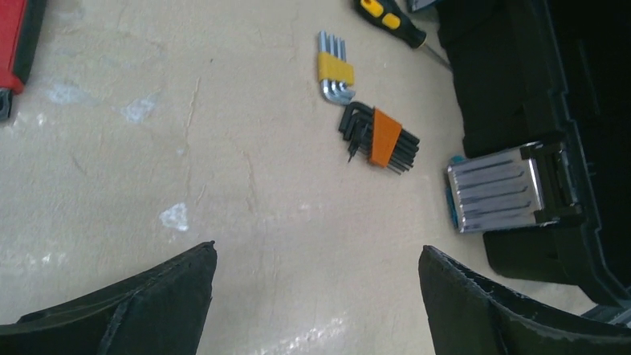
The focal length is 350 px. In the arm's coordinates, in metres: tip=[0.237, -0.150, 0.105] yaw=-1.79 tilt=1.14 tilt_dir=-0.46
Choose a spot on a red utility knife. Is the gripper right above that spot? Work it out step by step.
Red utility knife: pixel (14, 67)
Going straight down, the gripper lands at: (255, 261)
Gap right in the image ~ -0.134 m
Gap up in the image ~ 0.091 m
Image right, in the arm's axes = (cos(yaw), sin(yaw)) = (cos(-1.79), sin(-1.79)) = (-0.217, -0.976)
Image up, in the arm's axes = (-sin(yaw), cos(yaw)) = (0.976, -0.217)
Move = gap right * image right + gap up * image up = -0.134 * (-0.217, -0.976) + 0.091 * (0.976, -0.217) = (0.118, 0.111) m
Goal = tip + move = (0.237, -0.150) + (0.118, 0.111) = (0.355, -0.039) m
Distance to move = sqrt(0.118**2 + 0.111**2) = 0.162 m
Lined up (within 0.02 m)? 0.162 >= 0.02, so no
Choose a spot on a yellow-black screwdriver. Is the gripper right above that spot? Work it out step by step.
Yellow-black screwdriver: pixel (391, 18)
Going straight down, the gripper lands at: (255, 261)
Gap right in the image ~ 0.102 m
Gap up in the image ~ 0.214 m
Image right, in the arm's axes = (cos(yaw), sin(yaw)) = (cos(-1.79), sin(-1.79)) = (-0.217, -0.976)
Image up, in the arm's axes = (-sin(yaw), cos(yaw)) = (0.976, -0.217)
Move = gap right * image right + gap up * image up = 0.102 * (-0.217, -0.976) + 0.214 * (0.976, -0.217) = (0.187, -0.146) m
Goal = tip + move = (0.237, -0.150) + (0.187, -0.146) = (0.424, -0.296) m
Distance to move = sqrt(0.187**2 + (-0.146)**2) = 0.237 m
Lined up (within 0.02 m)? 0.237 >= 0.02, so no
